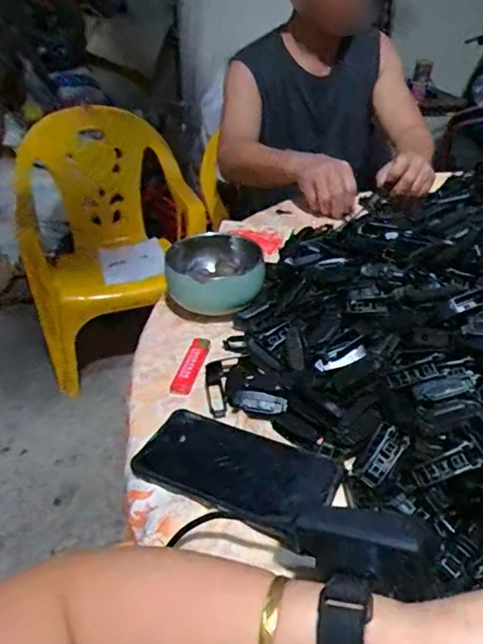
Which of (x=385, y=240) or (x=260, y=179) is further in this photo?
(x=260, y=179)

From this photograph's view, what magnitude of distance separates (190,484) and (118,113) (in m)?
1.50

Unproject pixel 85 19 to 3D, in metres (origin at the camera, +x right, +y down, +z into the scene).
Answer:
(-0.725, -1.408, 2.262)

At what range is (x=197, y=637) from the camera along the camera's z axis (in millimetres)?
260

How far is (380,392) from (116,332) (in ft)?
4.26

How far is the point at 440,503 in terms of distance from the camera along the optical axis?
1.159ft

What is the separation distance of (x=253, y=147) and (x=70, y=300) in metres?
0.69

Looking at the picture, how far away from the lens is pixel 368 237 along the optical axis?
1.806 feet

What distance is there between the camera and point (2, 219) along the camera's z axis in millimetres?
2086

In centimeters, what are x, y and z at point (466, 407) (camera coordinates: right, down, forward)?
(17.6, 6.7, 38.0)

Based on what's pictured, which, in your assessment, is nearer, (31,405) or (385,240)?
(385,240)

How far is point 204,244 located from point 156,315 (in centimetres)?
11.1

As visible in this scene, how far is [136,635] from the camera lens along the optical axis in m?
0.26

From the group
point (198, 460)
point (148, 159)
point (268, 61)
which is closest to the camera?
point (198, 460)

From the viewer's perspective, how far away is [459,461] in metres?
0.36

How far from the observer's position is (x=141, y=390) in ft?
1.63

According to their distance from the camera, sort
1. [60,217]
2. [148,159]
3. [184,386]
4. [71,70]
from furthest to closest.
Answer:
[71,70]
[60,217]
[148,159]
[184,386]

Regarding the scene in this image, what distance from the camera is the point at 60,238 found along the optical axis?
80.80 inches

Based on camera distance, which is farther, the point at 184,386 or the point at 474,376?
the point at 184,386

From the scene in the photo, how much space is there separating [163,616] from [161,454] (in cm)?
16.0

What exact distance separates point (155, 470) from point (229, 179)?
1.01 m

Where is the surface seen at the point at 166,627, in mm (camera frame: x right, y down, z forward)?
(-41, 166, 263)

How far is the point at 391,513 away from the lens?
0.36 m
